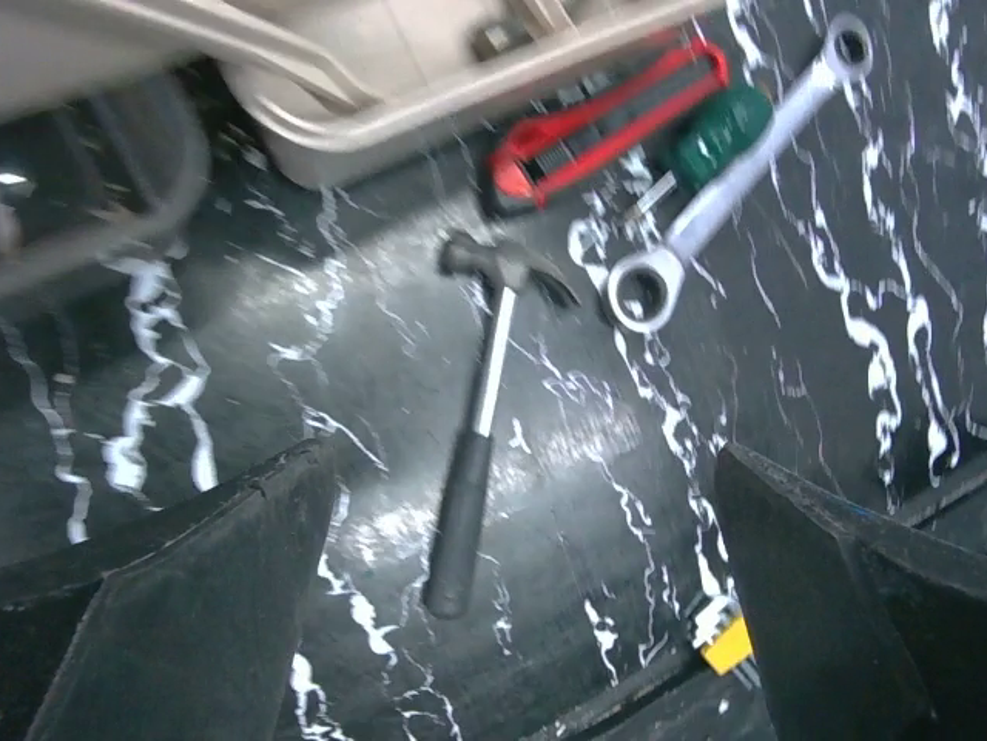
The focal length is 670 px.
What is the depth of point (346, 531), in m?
0.282
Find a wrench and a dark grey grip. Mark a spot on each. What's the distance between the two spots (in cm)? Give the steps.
Wrench: pixel (646, 278), depth ≈ 33.5 cm
Dark grey grip: pixel (455, 544), depth ≈ 28.9 cm
Difference in the image plane ≈ 15.2 cm
Depth difference = 33.5 - 28.9 = 4.6 cm
Distance = √(difference in the image plane² + depth difference²) = √(15.2² + 4.6²) = 15.9 cm
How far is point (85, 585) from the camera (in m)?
0.070
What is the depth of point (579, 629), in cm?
31.8
